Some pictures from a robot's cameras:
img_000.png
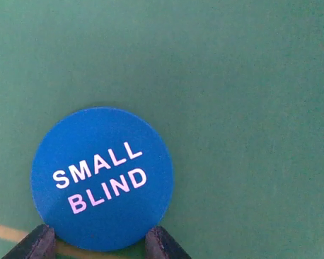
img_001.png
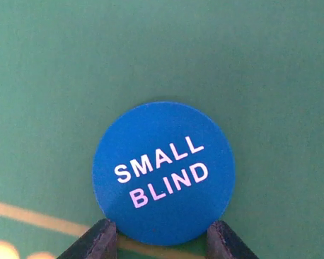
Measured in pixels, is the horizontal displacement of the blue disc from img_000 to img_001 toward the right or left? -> right
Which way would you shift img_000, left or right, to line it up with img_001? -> right
